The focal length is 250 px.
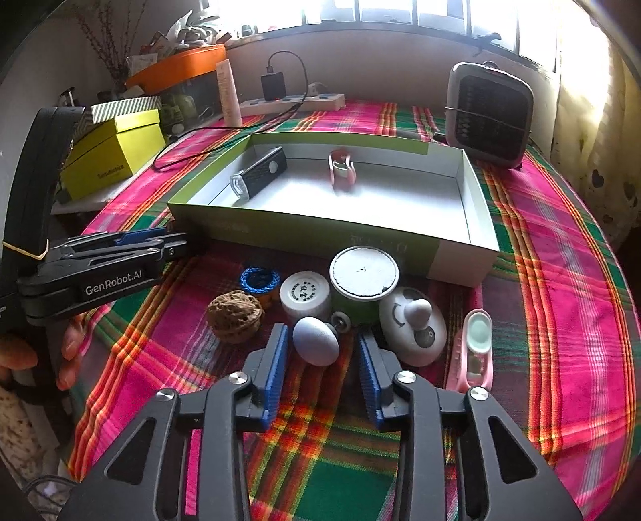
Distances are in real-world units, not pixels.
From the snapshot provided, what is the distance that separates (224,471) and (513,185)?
34.9 cm

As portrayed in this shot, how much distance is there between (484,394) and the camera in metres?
0.062

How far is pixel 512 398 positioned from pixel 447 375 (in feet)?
0.151

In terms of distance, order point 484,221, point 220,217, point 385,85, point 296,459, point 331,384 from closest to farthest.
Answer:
point 296,459 → point 331,384 → point 484,221 → point 220,217 → point 385,85

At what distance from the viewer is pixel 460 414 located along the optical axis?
0.199 ft

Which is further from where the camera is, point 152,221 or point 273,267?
point 152,221

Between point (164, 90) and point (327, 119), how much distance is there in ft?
1.431

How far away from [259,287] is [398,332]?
7.6cm

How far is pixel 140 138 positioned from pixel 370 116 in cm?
45.8

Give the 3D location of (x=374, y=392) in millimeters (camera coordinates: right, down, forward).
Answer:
(19, 41, 73)

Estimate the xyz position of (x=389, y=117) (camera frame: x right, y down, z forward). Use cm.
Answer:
(13.0, -27.6, 37.8)

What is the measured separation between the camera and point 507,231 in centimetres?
17.0

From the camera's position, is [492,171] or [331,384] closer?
[331,384]

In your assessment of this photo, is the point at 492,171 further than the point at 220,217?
Yes

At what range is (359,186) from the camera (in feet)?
0.715

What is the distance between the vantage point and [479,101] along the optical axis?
0.651 feet

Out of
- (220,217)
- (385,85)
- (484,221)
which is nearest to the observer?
(484,221)

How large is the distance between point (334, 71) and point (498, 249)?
60.9cm

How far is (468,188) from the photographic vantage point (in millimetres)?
177

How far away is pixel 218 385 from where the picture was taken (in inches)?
2.84

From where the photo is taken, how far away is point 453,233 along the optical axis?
0.171m

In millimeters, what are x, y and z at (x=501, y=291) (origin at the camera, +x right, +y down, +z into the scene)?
(126, 16, 135)

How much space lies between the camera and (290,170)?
25.0cm
